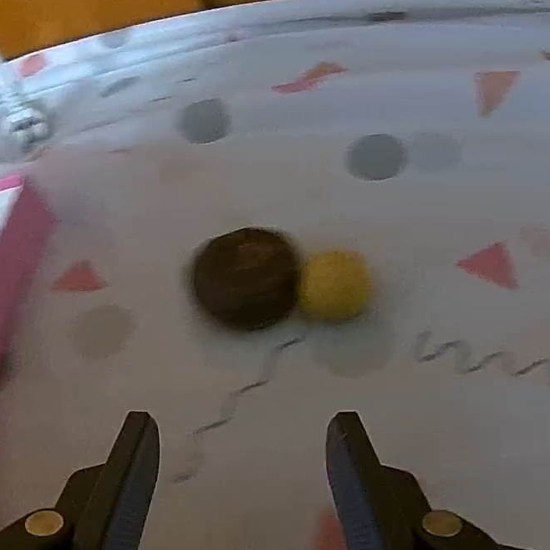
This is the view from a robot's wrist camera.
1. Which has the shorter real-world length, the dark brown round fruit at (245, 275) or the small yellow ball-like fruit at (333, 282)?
The small yellow ball-like fruit.
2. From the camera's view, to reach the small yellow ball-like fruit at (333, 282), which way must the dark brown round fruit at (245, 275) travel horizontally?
Right.
